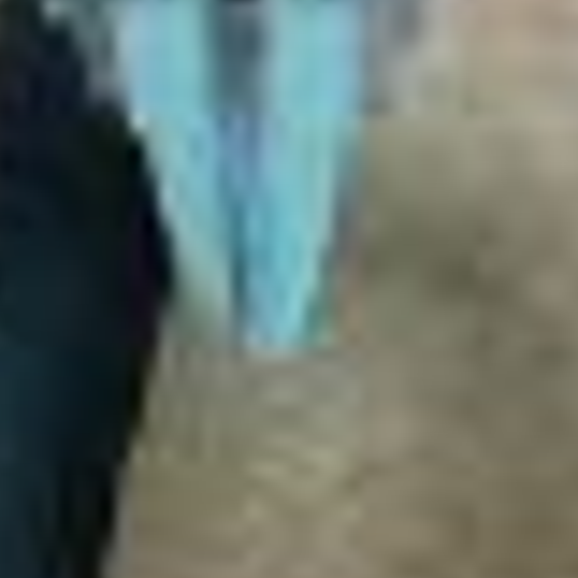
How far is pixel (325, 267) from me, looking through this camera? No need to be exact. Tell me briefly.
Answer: I'd say 14 in.
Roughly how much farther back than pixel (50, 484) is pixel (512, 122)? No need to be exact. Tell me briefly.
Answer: Roughly 2 in.
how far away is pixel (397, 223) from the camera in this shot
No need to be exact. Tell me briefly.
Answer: 14 in, roughly.
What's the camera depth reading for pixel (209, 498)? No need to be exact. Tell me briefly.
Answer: That's 13 in.
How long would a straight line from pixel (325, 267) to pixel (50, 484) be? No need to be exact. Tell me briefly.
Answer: Looks like 3 in.
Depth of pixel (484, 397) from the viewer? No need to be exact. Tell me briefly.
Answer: Depth: 13 in.
